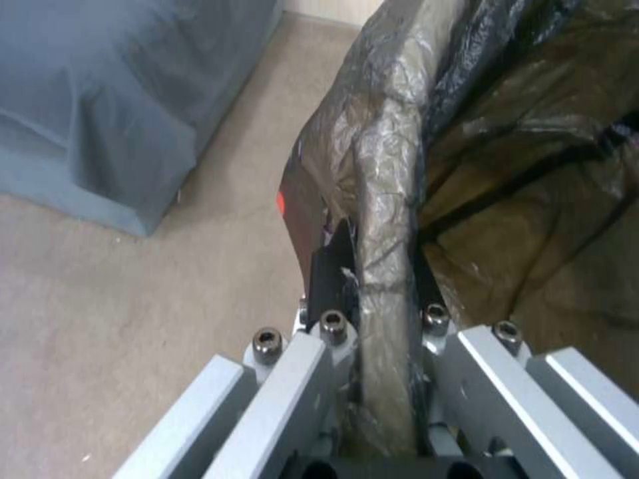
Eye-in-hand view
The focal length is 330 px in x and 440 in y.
[request] What's the z-distance of the spot at <48, 277> from the camera?
[reply] It's 606 millimeters away.
[request] Please determine how far apart the spot at <58, 50> and the spot at <85, 64> are.
[reply] Estimated: 38 millimeters.
[request] Is it the case that the spot at <181, 182> lies farther from the camera than the spot at <58, 50>?
[reply] Yes.
[request] What's the distance from my viewpoint to the spot at <194, 363>?
[reply] I'd estimate 536 millimeters.
[request] Does the spot at <220, 341> lie beyond 1000 millimeters of the camera?
[reply] No.
[request] In this image, is the spot at <85, 64> over 700 millimeters away from the camera?
[reply] No.
[request] Find the distance between the spot at <59, 134> and the camera.
[reply] It's roughly 456 millimeters from the lens.
